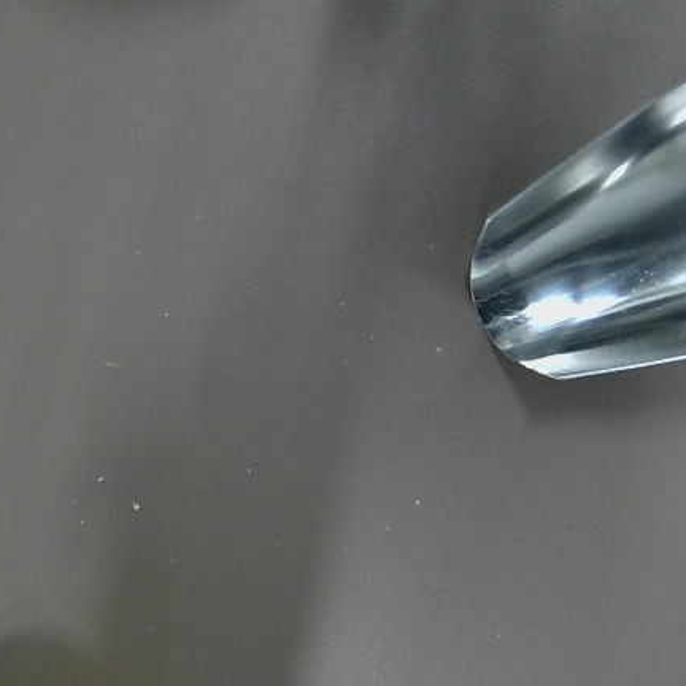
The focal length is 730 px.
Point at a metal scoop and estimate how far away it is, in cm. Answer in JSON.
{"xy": [624, 262], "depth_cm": 27.8}
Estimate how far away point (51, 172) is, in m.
0.330
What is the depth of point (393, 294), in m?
0.311
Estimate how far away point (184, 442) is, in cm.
31.9
